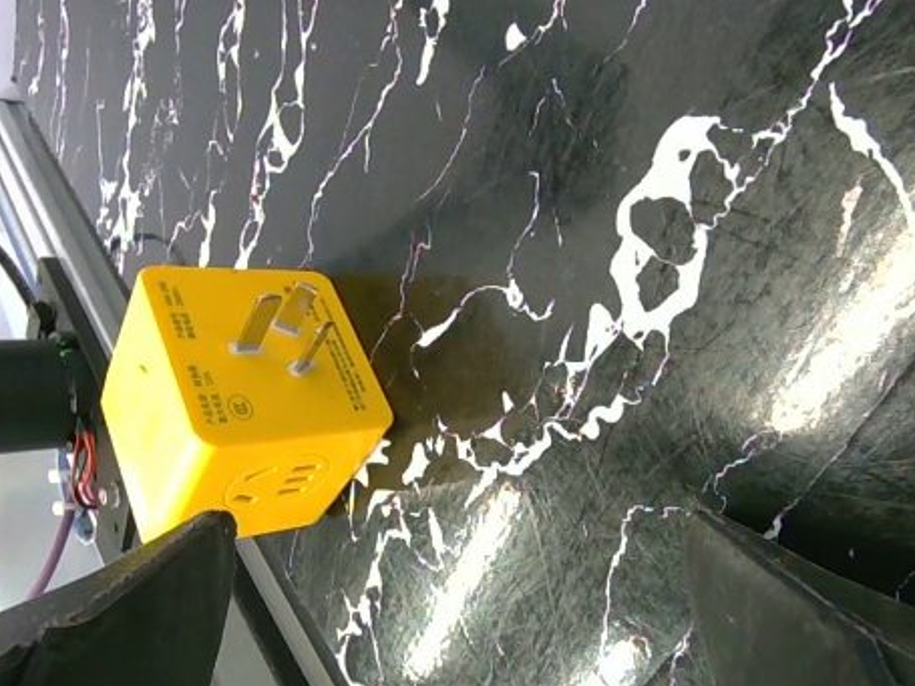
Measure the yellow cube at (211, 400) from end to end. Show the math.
Real size ≈ 8.7 cm
Endpoints: (103, 406), (380, 391)
Size in the image = √((380 − 103)² + (406 − 391)²) = 277 px
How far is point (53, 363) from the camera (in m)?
0.422
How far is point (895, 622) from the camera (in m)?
0.090
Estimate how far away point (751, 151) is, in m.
0.138
